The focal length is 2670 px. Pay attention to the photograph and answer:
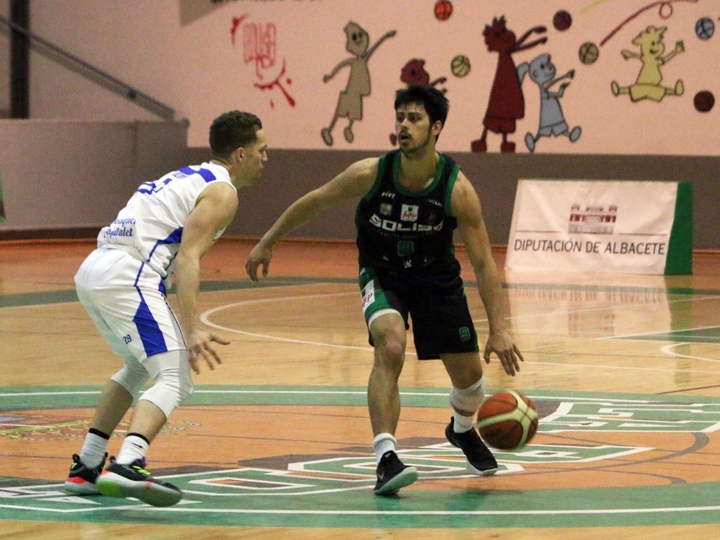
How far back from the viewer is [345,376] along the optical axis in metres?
18.7

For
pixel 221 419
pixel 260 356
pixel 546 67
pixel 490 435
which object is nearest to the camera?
pixel 490 435

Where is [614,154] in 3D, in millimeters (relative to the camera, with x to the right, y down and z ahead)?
(3828, -1739, 40206)

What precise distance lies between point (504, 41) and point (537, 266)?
23.5 ft

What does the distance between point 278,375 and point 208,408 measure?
2.62m

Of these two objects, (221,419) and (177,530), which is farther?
(221,419)

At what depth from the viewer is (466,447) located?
41.9 ft

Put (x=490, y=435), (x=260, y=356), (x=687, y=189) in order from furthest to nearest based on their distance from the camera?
1. (x=687, y=189)
2. (x=260, y=356)
3. (x=490, y=435)

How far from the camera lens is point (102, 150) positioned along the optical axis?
44800 millimetres

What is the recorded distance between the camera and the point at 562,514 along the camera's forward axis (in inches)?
428

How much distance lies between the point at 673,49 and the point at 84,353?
65.4 ft

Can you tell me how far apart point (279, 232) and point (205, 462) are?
4.00ft

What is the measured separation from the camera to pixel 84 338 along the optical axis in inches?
896

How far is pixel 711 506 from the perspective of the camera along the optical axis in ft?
36.6

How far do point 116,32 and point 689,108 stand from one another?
12820 millimetres

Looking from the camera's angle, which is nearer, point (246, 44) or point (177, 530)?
point (177, 530)

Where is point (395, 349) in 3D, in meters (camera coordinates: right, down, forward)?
(0.16, 0.36, 12.24)

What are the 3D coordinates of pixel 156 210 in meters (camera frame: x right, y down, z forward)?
(-0.90, -0.27, 11.82)

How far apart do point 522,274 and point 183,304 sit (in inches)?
928

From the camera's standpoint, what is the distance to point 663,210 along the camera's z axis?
3404 centimetres

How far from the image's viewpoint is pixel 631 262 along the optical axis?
113 ft

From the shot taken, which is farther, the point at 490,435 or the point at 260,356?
the point at 260,356

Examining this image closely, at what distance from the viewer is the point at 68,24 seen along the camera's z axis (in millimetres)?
48683
